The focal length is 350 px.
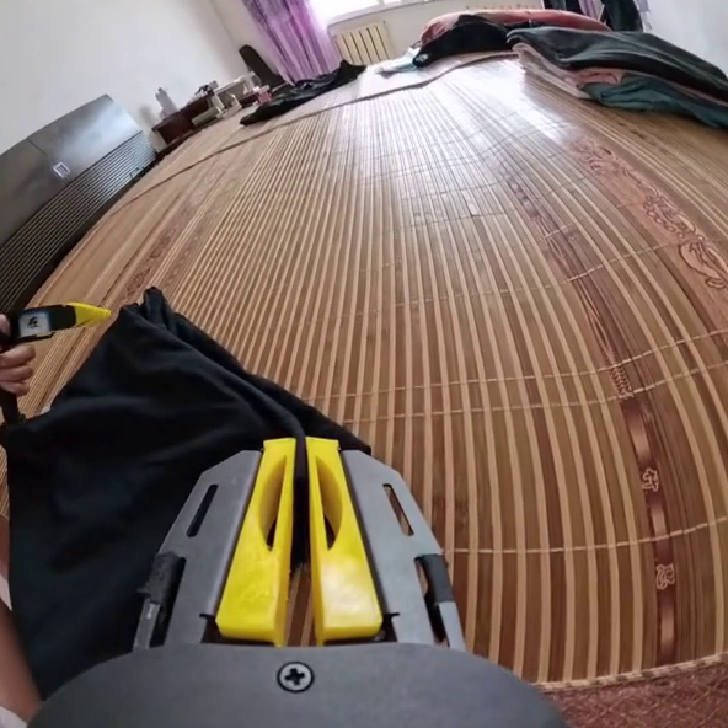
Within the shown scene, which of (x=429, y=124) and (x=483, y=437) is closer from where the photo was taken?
(x=483, y=437)

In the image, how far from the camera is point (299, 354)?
314 mm

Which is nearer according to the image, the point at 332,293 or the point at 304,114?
the point at 332,293

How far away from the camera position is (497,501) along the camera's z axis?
188mm

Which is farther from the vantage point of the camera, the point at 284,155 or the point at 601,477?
the point at 284,155

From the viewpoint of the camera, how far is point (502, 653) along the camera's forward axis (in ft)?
0.436

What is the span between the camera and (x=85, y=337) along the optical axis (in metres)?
0.517

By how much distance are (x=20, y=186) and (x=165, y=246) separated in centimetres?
161.7

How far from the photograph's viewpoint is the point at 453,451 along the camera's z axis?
21.6 cm

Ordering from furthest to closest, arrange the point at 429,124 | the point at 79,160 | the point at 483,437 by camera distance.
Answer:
the point at 79,160 > the point at 429,124 > the point at 483,437

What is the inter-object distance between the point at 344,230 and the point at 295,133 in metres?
0.651

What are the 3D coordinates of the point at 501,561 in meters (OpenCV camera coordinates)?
(0.079, 0.104, 0.165)

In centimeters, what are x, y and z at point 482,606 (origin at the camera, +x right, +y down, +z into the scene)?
(6.9, 12.4, 15.2)

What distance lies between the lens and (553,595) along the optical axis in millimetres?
145

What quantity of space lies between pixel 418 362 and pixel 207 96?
3.003 meters

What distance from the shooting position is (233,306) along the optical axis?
15.72 inches

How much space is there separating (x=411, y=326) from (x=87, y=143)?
257.7cm

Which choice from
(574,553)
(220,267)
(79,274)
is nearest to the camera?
(574,553)

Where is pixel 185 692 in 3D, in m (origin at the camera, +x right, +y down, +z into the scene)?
(-0.023, 0.046, 0.030)

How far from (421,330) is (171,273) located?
0.466 meters

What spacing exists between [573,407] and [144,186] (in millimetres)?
1770

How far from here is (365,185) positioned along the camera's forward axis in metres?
0.499

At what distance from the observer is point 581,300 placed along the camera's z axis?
0.255 meters
